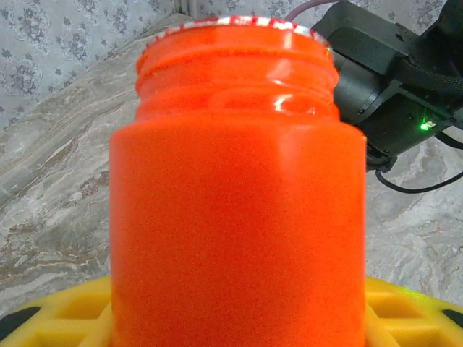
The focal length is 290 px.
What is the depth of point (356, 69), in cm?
18.9
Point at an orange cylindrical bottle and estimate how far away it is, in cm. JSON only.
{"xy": [236, 181], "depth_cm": 4.5}
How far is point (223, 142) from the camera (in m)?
0.045
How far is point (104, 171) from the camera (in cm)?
40.1
